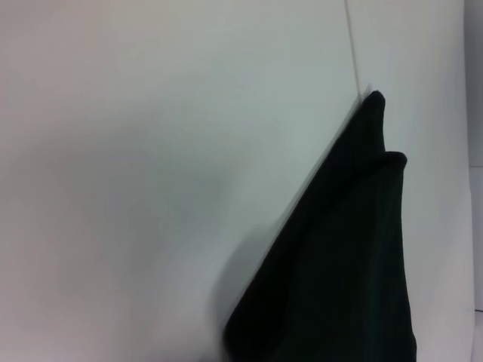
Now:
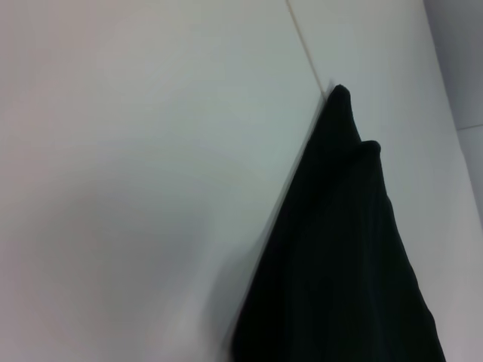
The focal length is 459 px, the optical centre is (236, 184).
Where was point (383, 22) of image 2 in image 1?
[425, 41]
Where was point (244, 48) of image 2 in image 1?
[297, 30]
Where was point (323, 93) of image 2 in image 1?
[360, 95]
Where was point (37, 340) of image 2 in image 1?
[54, 268]
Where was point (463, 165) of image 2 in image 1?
[468, 202]
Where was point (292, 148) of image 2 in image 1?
[321, 142]
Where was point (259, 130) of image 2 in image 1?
[295, 116]
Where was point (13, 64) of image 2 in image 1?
out of view
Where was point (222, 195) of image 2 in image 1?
[250, 171]
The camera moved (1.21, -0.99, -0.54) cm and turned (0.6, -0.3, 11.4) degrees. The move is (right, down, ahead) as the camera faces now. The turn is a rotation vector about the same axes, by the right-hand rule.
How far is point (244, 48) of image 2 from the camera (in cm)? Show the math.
Match in image 1: (297, 30)
Lens distortion: small
With the camera's turn undone = (297, 30) rotated by (-0.6, 0.3, -11.4) degrees = (268, 26)
Shift in x = 268 - 244 = 24 px
Pixels from centre = 268 - 236 = 32 px
Depth = (focal length × move right - pixels from centre × move ahead) / shift = (459 × 1.21 - 32 × (-0.54)) / 24 = (555.39 - (-17.28)) / 24 = 572.67 / 24 = 23.9 cm
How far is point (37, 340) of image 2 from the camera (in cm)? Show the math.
Match in image 1: (54, 268)
Lens distortion: small
With the camera's turn undone = (54, 268) rotated by (-0.6, 0.3, -11.4) degrees = (77, 307)
Shift in x = 77 - 37 = 40 px
Pixels from centre = 77 - 236 = -159 px
Depth = (focal length × move right - pixels from centre × move ahead) / shift = (459 × 1.21 - (-159) × (-0.54)) / 40 = (555.39 - 85.86) / 40 = 469.53 / 40 = 11.7 cm
